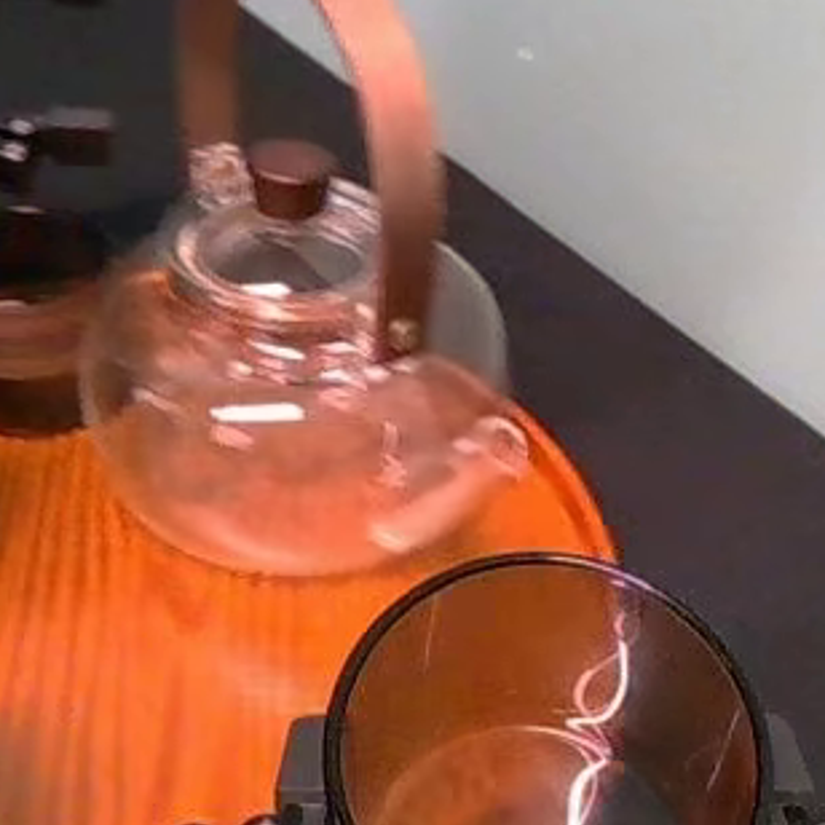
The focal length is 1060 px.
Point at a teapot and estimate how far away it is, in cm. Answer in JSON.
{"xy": [295, 357], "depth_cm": 30.9}
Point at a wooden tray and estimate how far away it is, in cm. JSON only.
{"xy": [124, 679], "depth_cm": 31.1}
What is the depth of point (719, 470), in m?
0.42
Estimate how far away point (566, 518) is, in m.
0.38
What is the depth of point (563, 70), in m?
0.52
